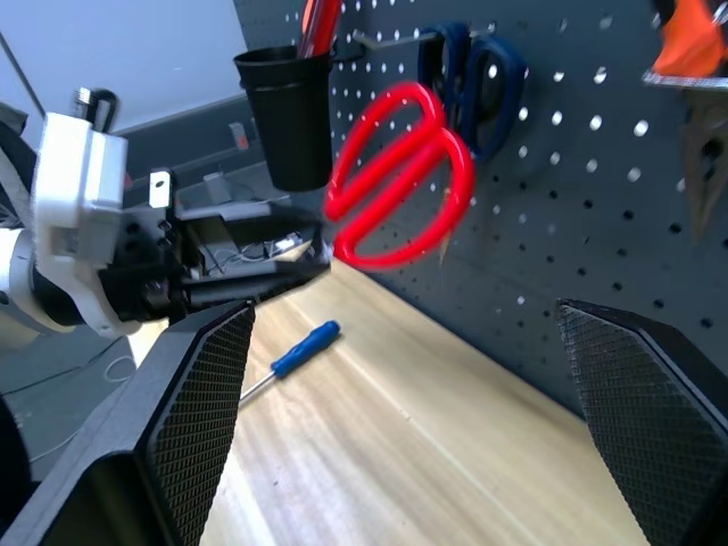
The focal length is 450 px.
- What distance separates the small blue-handled screwdriver at <298, 347> from the camera? Give it in inches. Digits only.
= 18.4
- Camera distance of point <466, 471>? Give it in inches. Digits only.
= 13.0
- Looking at this photo, is point <305, 90> or point <559, 188> farther from where the picture was taken?
= point <305, 90>
- Could you estimate how far point <592, 511> is from the camera? Give it in inches. Digits only.
= 11.3
- From this vantage point, how far off is point <643, 300>? Give it in inches. Digits only.
= 9.9
- When you look at this photo, can you tell me which of the two, point <375, 82> or point <469, 348>, is positioned farther away from the camera that took it?
= point <469, 348>
- What's the 3D distance the small blue-handled screwdriver at <298, 347> to point <559, 188>? Give it in inches. Digits only.
= 11.9
- Q: distance between point <643, 300> and point <592, 511>? Give it in inches. Digits only.
= 5.6
